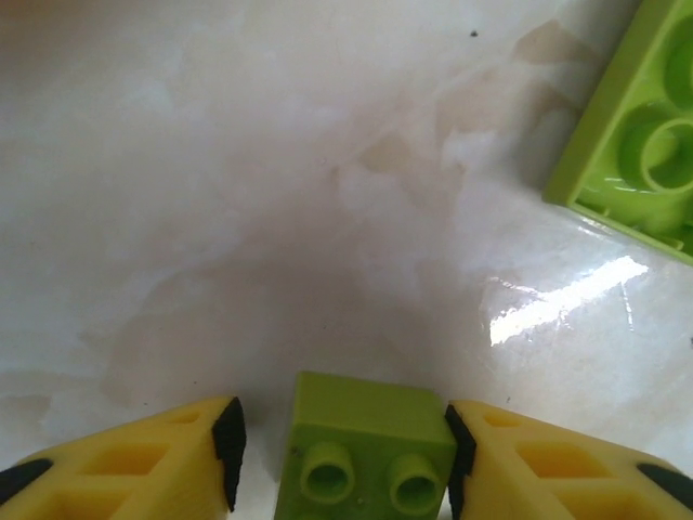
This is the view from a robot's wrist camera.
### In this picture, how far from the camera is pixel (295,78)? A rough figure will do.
Pixel (295,78) sits about 3 inches away.

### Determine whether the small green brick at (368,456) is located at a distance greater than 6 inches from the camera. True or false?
false

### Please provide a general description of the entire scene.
Two green toy bricks are visible on or above a pale, glossy surface with a marbled pattern. One brick is positioned between two yellow gripper fingers with black tips, while the other lies at the upper right with its hollow underside showing.

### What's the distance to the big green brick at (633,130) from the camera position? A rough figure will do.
Depth: 3 inches.

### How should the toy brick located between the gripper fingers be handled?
It should be held by its opposite flat sides with steady, moderate pressure.

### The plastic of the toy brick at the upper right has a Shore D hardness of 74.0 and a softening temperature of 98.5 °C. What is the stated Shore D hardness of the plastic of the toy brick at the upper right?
The stated Shore D hardness of the plastic is 74.0.

